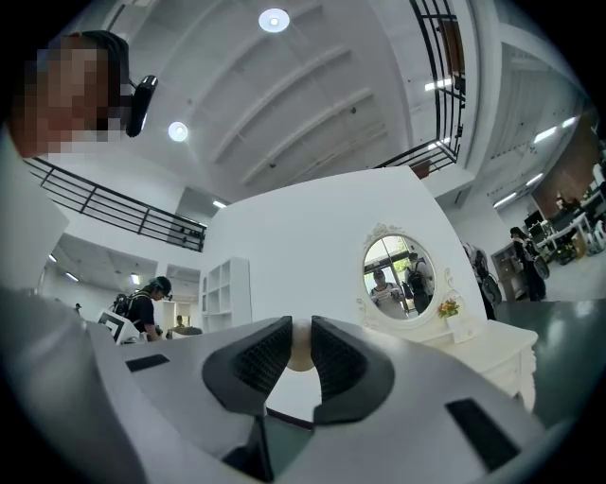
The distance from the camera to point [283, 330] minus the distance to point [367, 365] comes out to 45 millimetres.
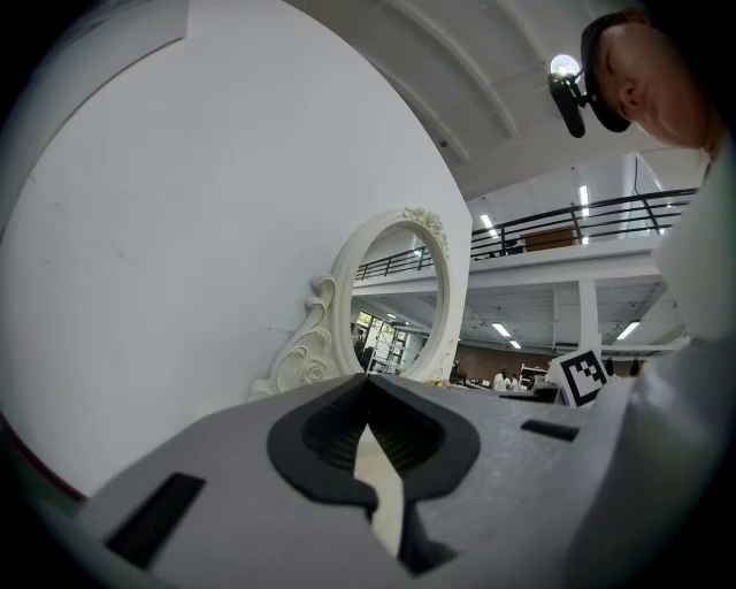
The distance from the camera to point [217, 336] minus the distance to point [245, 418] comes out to 257 millimetres.
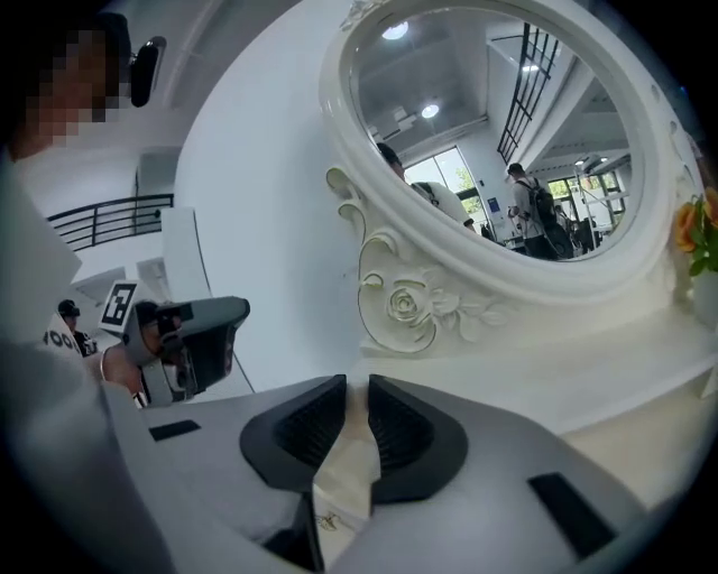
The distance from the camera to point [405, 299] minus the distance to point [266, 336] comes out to -357 millimetres.
